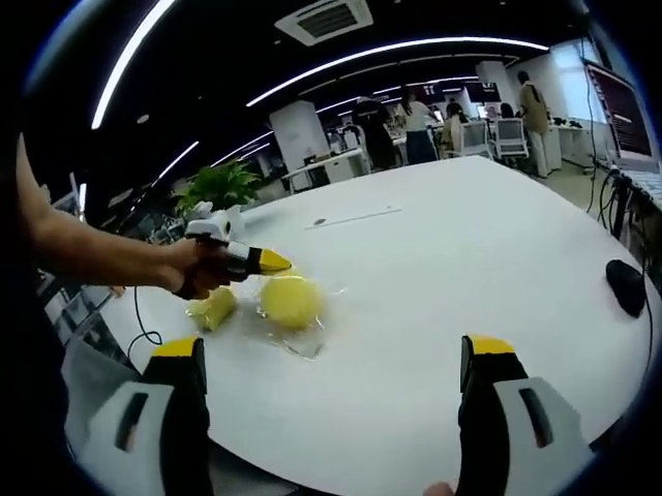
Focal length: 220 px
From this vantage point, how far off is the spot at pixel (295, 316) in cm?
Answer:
28 centimetres.
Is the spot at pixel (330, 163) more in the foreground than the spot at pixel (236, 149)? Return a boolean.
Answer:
True
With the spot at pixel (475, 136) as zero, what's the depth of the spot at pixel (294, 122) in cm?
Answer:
286 centimetres behind.
